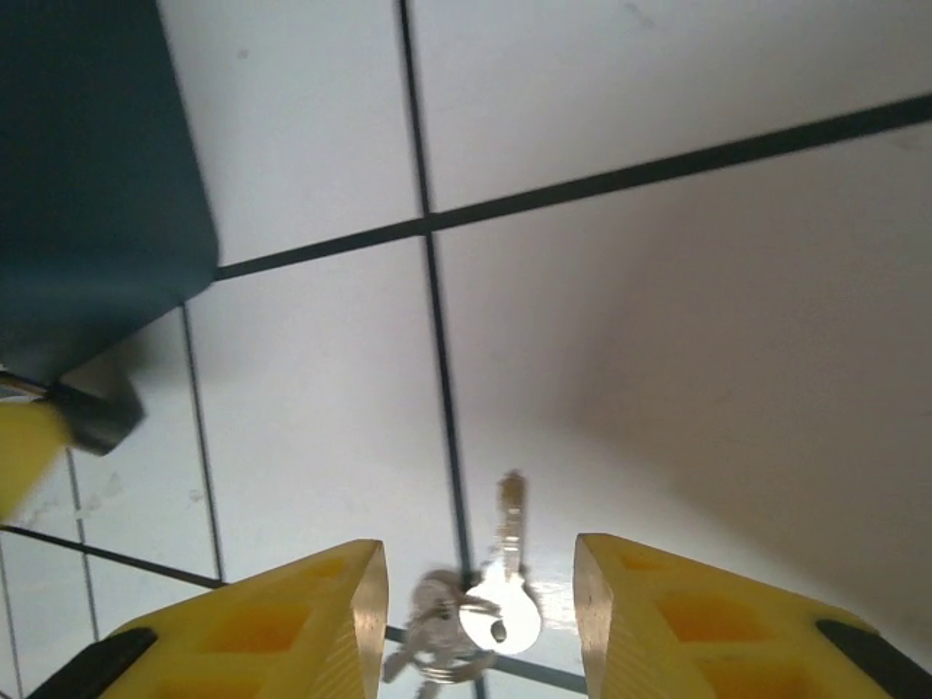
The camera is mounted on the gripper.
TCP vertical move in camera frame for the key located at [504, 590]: down
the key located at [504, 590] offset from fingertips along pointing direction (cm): 2
